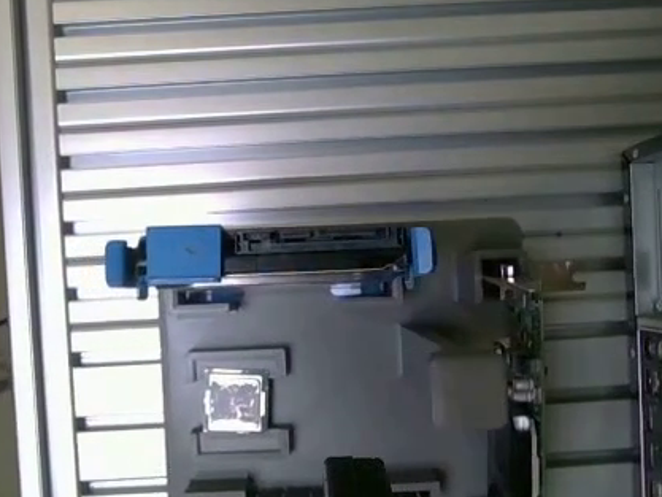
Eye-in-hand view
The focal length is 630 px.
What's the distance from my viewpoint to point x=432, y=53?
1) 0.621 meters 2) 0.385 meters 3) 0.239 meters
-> 2)
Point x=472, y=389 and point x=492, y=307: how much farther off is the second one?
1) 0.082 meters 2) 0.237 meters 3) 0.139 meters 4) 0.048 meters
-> 3)
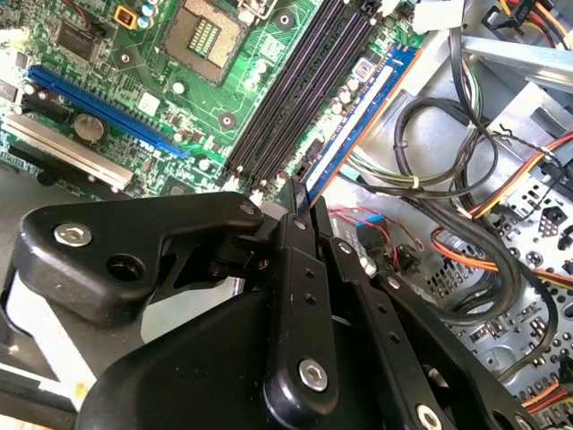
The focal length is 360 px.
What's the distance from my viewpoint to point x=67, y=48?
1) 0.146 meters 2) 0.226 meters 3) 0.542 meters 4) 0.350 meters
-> 2)
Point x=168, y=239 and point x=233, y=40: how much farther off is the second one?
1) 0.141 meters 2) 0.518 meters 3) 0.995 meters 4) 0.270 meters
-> 1)
